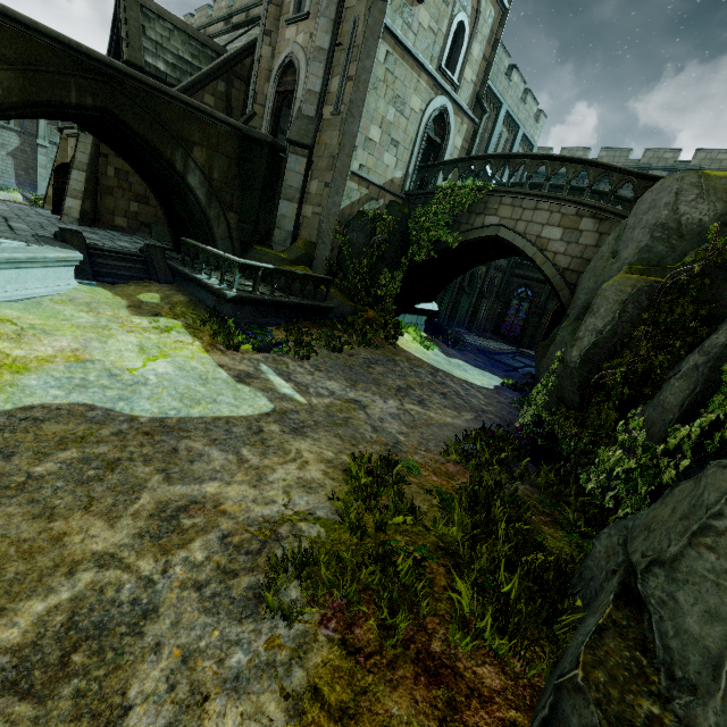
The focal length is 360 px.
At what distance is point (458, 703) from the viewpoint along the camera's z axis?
259 cm

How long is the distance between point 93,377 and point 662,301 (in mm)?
10320

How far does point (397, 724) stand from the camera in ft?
8.13

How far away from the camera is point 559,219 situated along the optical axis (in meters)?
11.9

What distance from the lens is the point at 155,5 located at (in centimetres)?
1681

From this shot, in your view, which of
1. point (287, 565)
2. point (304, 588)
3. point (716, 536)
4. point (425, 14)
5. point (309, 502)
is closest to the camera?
point (716, 536)

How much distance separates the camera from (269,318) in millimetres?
11445

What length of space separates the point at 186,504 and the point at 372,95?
14206 millimetres

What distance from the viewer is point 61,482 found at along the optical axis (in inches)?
163

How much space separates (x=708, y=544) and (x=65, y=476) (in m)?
5.92

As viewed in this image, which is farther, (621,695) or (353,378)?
(353,378)

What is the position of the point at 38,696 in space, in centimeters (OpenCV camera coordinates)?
(-230, 235, 256)

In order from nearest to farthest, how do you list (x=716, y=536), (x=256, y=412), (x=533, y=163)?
(x=716, y=536)
(x=256, y=412)
(x=533, y=163)

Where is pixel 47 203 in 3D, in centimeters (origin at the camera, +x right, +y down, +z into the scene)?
(-1614, -814, 1855)

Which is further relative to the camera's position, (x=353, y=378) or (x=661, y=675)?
(x=353, y=378)

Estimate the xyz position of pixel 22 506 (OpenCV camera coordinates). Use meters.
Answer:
(-3.50, 1.46, 3.73)

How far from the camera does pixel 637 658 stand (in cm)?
223

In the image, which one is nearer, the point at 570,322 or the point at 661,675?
the point at 661,675

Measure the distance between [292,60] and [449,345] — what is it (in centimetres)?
1419

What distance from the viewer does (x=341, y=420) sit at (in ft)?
25.1

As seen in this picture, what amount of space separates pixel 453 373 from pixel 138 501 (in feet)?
36.0

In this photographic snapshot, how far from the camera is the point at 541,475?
6926 mm

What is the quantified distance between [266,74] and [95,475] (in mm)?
17787
